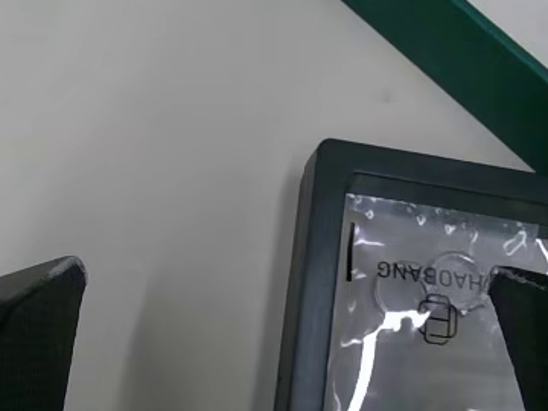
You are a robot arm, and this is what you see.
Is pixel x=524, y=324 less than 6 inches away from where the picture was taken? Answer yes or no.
yes
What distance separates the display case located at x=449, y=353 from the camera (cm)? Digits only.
12.0
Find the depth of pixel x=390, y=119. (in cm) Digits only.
13.8
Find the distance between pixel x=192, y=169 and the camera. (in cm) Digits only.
12.8
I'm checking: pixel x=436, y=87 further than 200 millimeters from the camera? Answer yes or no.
no
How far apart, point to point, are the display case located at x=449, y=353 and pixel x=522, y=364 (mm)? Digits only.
25
